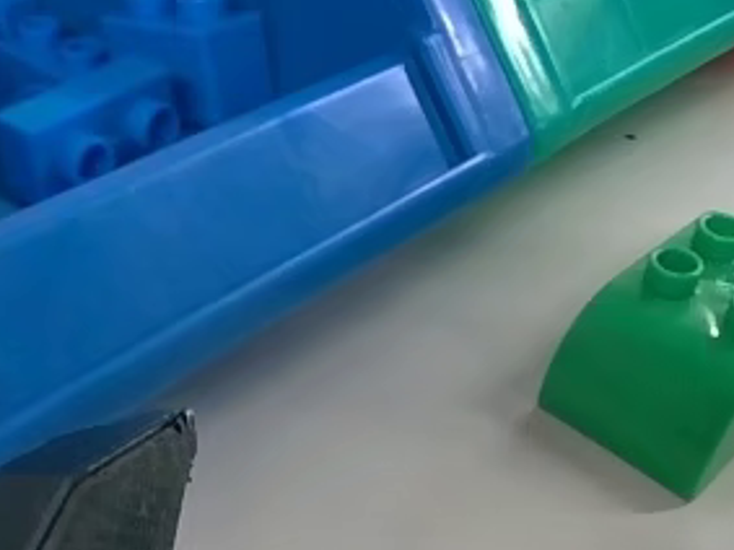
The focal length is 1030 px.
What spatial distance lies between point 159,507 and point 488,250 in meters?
0.125

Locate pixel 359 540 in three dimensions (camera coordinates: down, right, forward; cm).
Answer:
(3.8, -0.1, 14.5)

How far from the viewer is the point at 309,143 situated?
15.1 centimetres

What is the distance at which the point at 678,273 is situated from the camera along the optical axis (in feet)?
0.537

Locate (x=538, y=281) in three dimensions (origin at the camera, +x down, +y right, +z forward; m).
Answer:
(0.001, 0.033, 0.199)

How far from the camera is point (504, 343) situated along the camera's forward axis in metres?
0.184

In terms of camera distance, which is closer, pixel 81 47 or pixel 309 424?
pixel 309 424

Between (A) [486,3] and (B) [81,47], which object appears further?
(B) [81,47]

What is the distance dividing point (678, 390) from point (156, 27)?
112 millimetres

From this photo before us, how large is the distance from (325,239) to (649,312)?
0.055 meters

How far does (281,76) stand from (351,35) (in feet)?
0.066

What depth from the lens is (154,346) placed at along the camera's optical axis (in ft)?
0.420

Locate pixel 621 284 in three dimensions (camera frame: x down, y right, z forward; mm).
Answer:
(2, 43, 169)

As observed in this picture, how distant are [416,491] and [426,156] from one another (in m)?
0.053

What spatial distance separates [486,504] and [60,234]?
0.235 ft

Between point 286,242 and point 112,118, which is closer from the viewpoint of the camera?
point 286,242

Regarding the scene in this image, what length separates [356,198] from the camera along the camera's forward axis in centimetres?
15.3

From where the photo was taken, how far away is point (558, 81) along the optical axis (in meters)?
0.188

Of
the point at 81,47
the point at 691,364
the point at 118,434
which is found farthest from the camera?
the point at 81,47

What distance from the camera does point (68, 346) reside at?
122 millimetres

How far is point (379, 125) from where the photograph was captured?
160 mm

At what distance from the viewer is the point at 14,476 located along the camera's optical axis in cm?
7.9

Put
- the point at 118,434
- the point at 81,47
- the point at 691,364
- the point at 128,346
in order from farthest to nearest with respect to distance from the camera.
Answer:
the point at 81,47 → the point at 691,364 → the point at 128,346 → the point at 118,434
